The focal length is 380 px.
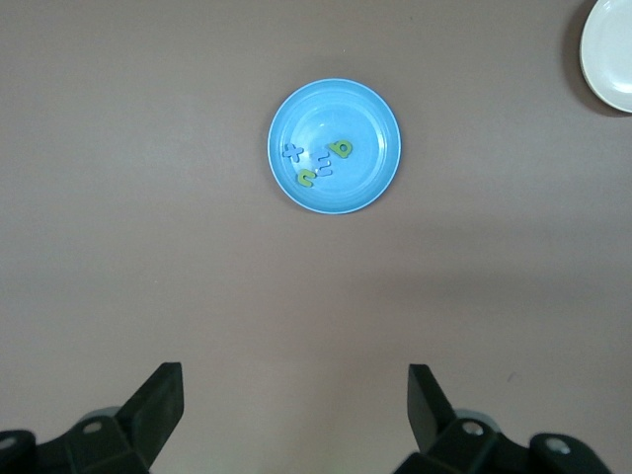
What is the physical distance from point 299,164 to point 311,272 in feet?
0.567

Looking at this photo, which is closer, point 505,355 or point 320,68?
point 320,68

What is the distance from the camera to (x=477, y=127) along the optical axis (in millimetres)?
589

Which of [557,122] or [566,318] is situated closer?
[557,122]

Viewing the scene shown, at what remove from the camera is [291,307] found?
0.633 m

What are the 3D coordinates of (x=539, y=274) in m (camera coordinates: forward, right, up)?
(0.622, 0.361, -0.054)

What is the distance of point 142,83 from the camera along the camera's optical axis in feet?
1.915

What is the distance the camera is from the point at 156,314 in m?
0.637

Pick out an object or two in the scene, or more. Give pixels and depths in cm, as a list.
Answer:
- blue plate (380, 109): 56.8 cm

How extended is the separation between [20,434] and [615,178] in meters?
0.756

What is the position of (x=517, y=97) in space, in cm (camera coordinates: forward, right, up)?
(58.3, 30.5, 22.1)

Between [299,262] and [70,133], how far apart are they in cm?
41.3

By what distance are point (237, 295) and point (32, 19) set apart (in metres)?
0.520

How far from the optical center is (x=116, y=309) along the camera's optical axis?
637 millimetres

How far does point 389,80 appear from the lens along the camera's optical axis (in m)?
0.581

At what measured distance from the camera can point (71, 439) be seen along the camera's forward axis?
0.328ft

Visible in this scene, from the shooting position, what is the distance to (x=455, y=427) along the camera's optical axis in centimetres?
10.7
